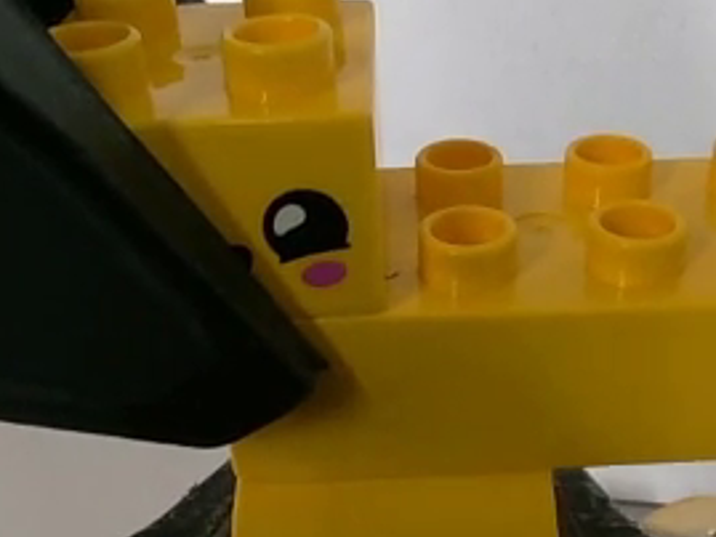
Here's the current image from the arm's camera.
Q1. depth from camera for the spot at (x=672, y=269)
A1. 0.096 m or so.

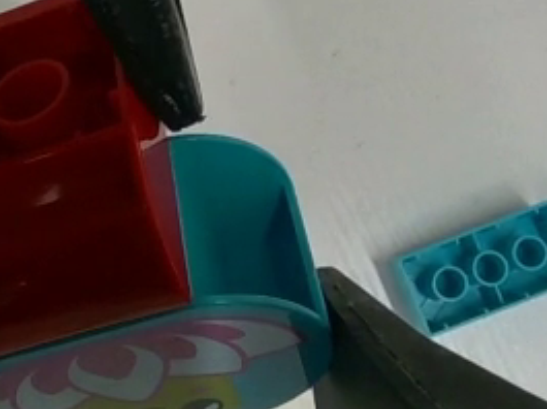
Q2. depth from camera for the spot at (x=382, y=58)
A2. 0.343 m or so.

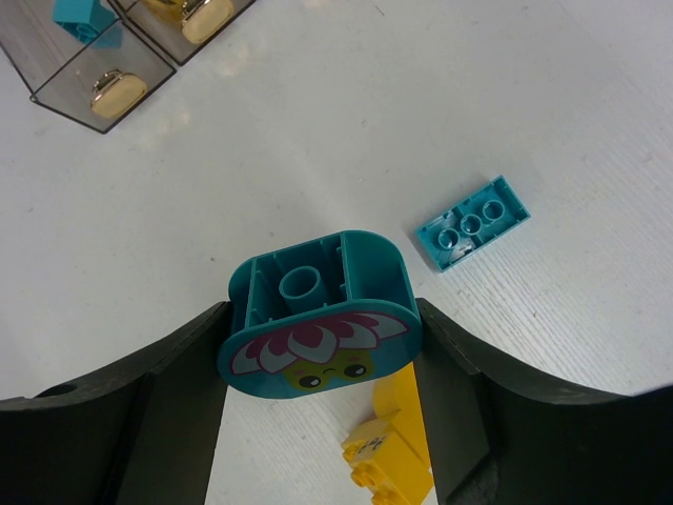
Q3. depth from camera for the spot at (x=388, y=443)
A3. 0.204 m or so.

